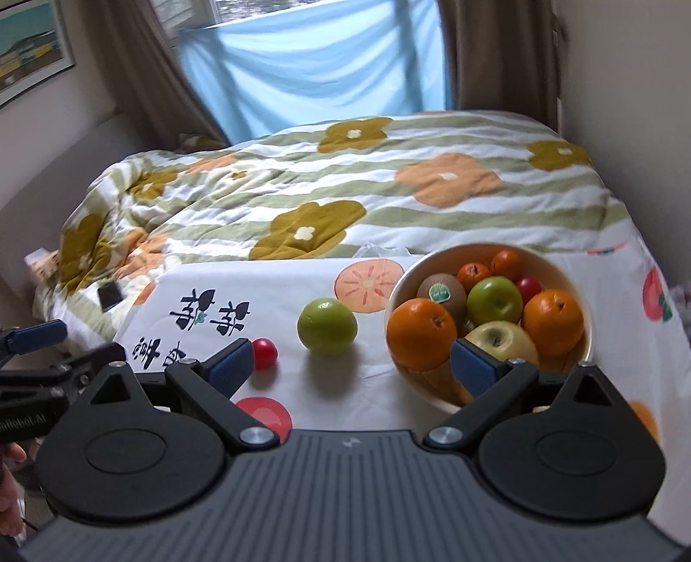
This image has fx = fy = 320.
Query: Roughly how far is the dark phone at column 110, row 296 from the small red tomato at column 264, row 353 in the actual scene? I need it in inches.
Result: Approx. 30.9 in
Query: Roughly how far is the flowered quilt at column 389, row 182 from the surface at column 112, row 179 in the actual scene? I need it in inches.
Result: Approx. 38.1 in
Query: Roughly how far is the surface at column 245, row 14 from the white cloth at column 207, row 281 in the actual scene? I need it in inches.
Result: Approx. 58.6 in
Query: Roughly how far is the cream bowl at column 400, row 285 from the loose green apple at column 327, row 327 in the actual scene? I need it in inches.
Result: Approx. 3.2 in
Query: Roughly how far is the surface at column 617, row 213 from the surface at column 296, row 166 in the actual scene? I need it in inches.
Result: Approx. 39.2 in
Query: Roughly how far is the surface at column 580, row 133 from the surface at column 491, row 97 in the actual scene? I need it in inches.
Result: Approx. 17.1 in
